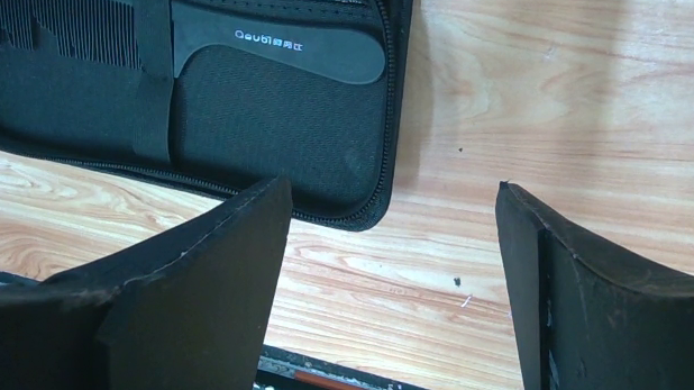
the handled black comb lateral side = left
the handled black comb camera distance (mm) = 217
